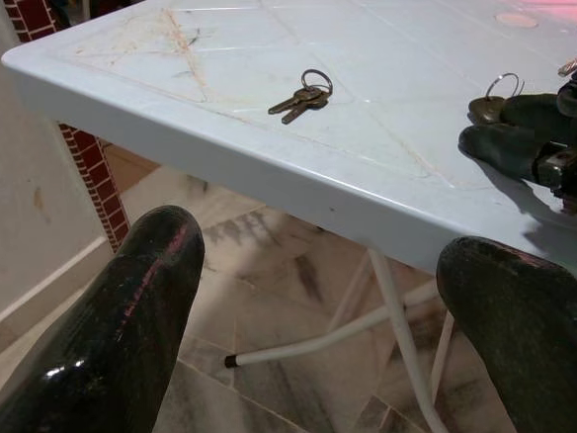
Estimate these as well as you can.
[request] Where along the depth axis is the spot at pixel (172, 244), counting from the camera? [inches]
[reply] 3 inches
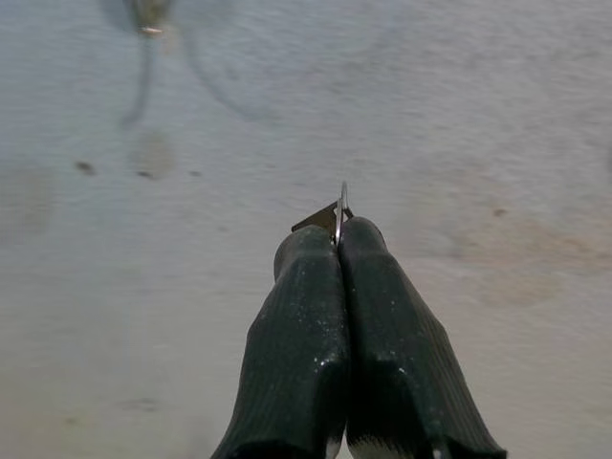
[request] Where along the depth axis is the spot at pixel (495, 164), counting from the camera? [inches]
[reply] 6 inches
